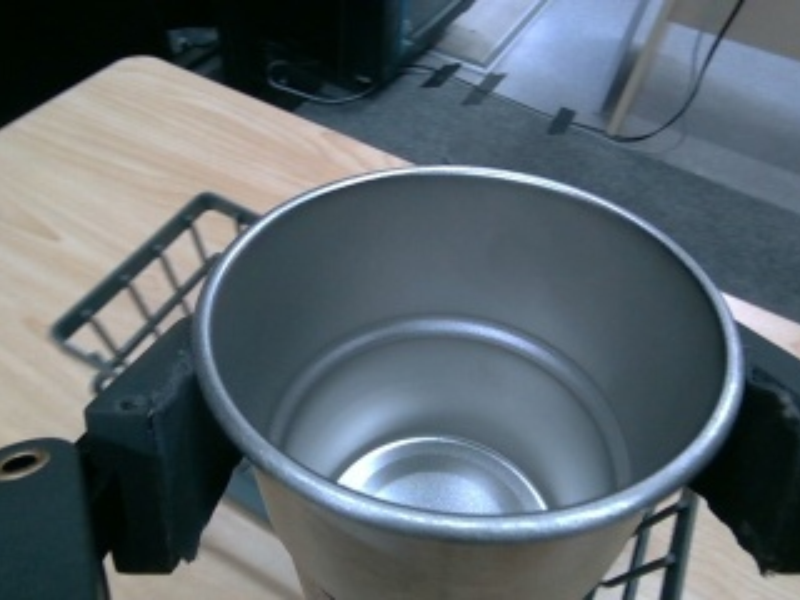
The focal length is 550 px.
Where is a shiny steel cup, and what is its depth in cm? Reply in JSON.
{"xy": [468, 346], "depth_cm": 11.9}
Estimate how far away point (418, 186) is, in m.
0.096
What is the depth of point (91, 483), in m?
0.064
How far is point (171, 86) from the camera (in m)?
0.467
